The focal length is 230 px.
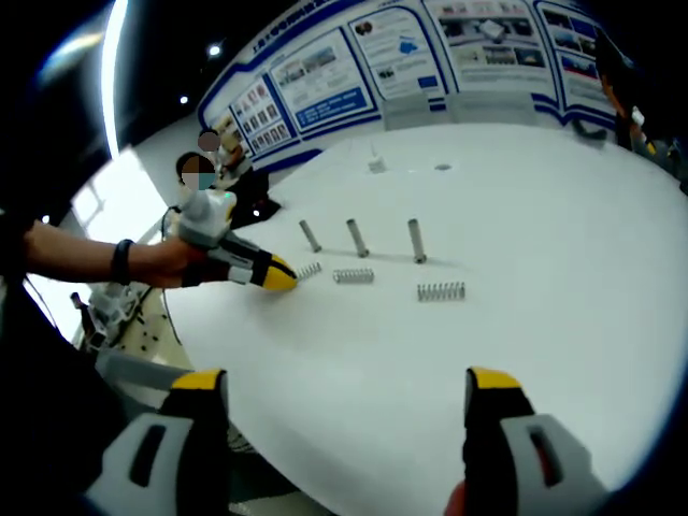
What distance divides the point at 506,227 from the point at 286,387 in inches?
13.44

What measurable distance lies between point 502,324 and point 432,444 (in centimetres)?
12.5

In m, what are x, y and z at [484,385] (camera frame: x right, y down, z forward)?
(0.060, 0.052, 0.076)

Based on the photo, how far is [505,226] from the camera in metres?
0.256

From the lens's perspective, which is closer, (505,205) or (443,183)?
(505,205)

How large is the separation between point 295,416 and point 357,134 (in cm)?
260.7

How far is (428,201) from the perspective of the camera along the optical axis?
1.208ft

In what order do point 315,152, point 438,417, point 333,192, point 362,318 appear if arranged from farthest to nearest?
point 315,152
point 333,192
point 362,318
point 438,417

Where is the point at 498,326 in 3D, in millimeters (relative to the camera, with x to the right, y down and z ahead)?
(141, 56, 172)

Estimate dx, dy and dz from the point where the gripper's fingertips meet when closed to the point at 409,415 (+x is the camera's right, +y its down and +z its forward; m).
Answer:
(0.045, 0.058, 0.023)

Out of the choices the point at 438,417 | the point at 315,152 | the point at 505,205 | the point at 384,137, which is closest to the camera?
the point at 438,417

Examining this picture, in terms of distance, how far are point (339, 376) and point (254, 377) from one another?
0.108m

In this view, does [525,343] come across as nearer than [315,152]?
Yes

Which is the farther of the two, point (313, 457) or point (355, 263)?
point (355, 263)

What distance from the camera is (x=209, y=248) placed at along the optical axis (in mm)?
244

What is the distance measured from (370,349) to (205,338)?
11.04 inches

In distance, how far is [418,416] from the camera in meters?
0.145

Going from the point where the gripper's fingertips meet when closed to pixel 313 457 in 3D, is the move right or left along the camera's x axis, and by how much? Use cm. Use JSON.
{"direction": "left", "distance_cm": 3.4}

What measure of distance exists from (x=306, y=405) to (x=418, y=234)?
216 mm

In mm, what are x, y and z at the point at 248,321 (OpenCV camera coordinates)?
(-145, 81, 302)

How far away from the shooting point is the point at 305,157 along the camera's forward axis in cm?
281.2

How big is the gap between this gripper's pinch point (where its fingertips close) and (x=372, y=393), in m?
0.072

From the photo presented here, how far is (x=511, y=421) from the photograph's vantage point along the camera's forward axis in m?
0.049

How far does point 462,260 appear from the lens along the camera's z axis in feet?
0.808

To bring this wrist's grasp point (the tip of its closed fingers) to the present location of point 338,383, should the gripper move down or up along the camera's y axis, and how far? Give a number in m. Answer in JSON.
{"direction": "down", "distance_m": 0.048}

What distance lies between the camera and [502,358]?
0.490ft

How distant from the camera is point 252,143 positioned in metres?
3.035
